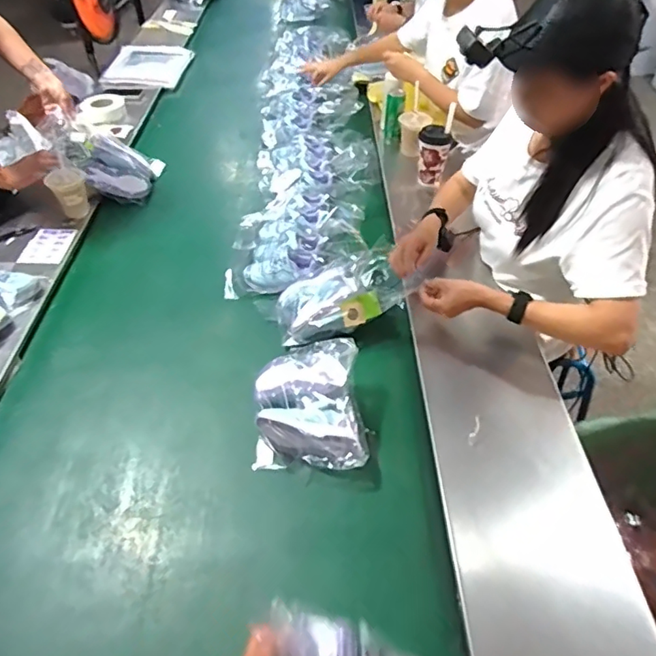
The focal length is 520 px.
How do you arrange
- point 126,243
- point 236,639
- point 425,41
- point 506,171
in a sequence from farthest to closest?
point 425,41, point 126,243, point 506,171, point 236,639

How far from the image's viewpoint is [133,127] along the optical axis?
1.719m

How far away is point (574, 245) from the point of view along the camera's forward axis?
0.918 meters

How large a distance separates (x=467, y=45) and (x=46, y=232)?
107.4 cm

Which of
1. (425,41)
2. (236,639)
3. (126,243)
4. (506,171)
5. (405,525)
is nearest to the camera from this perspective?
(236,639)

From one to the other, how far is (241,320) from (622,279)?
2.383ft

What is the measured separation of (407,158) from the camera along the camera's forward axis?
1.585 m

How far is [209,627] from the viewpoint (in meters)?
0.735

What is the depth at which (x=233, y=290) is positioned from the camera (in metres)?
1.168

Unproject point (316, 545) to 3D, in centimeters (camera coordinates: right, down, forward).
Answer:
(-1.7, 32.1, 79.9)

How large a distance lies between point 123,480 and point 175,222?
2.410ft

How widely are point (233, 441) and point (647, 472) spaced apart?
92.6cm

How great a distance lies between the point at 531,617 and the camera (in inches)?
28.33

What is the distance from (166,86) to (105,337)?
1323mm

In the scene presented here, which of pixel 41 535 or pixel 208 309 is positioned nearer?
pixel 41 535

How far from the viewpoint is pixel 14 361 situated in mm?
1014

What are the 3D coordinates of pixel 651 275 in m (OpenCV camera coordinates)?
(1.568, -0.263, 2.524)

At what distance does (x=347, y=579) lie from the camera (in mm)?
768

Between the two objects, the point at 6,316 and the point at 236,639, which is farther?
the point at 6,316

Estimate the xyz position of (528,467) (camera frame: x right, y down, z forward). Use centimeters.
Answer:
(32.2, 22.1, 85.8)

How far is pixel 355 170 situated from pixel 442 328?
23.21 inches

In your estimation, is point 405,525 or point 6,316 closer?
point 405,525

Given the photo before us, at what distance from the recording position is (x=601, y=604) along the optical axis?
2.353 feet
